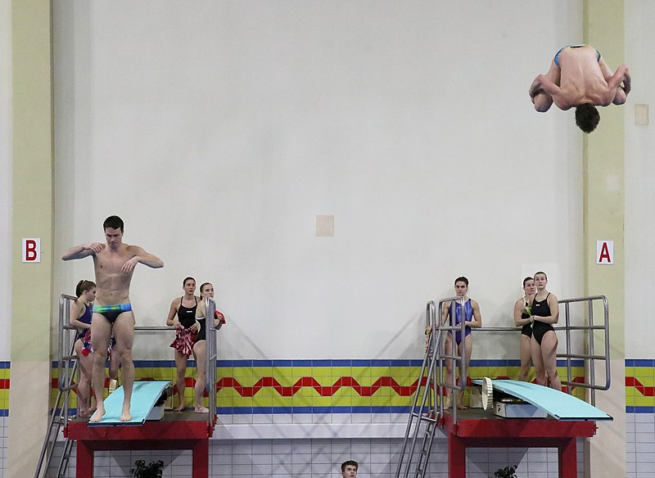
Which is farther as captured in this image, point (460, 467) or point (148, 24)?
point (148, 24)

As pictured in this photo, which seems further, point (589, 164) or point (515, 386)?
point (589, 164)

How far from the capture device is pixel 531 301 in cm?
915

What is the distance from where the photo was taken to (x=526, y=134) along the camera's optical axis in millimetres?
9688

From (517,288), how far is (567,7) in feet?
11.6

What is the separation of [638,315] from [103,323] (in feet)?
20.4

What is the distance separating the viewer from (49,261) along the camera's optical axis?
9.13 meters

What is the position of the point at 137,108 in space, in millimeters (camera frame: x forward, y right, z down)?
(9453, -2268, -1556)

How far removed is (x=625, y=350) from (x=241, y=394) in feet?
15.1

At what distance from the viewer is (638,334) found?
951 centimetres

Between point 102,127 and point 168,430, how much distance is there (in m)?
3.73

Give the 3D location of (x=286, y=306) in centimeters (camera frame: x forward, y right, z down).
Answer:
(942, -48, 80)

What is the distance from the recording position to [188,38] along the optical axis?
9539 mm

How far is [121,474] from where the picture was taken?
29.9 ft

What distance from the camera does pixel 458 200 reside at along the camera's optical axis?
31.5ft

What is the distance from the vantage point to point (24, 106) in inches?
362

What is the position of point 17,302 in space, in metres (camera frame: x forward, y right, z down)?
(9.10, -3.55, 0.73)

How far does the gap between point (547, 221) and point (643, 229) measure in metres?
1.14

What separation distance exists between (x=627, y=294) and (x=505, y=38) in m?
3.45

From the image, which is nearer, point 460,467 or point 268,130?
point 460,467

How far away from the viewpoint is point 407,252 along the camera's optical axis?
954cm
